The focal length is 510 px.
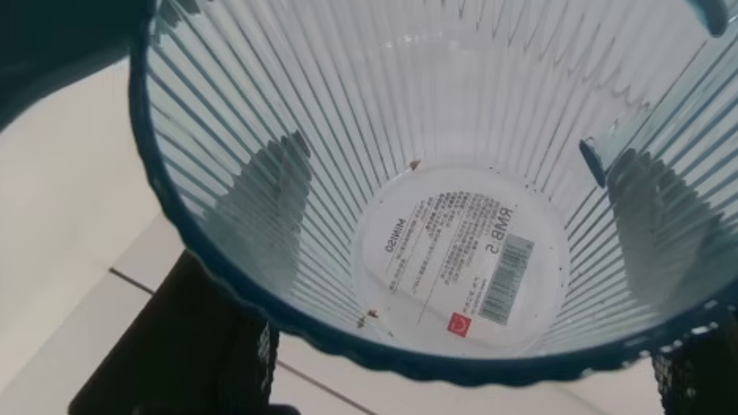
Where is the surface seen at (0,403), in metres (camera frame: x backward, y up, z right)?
(-0.485, -0.172, -0.323)

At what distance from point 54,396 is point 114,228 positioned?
0.16 metres

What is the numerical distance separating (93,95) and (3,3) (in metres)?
0.24

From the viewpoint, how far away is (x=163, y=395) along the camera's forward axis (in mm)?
71

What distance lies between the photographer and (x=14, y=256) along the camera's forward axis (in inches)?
13.97

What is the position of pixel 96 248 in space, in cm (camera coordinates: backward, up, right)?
(-49.1, -3.7, -24.8)

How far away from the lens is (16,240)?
0.34 metres

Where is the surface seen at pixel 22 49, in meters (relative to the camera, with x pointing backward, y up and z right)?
(-0.101, 0.030, -0.066)

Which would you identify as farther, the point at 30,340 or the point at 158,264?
the point at 158,264

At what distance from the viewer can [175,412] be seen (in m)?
0.07

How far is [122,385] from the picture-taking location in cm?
7.3

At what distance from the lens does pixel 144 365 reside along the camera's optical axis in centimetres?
7.5

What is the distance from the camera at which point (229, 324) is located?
0.08 m

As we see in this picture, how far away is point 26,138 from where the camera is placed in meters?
0.28

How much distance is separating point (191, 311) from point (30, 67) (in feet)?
0.20

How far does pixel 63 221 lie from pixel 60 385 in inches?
8.05

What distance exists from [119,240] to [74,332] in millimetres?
95

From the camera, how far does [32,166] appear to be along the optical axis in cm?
30.5

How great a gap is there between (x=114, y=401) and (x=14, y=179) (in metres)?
0.28
